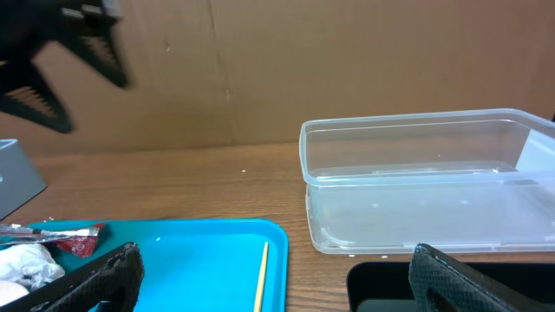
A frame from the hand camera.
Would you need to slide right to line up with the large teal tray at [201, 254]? no
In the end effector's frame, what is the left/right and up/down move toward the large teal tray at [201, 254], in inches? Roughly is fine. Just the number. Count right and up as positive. -4, -7
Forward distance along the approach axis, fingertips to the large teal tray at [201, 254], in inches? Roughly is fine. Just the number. 8
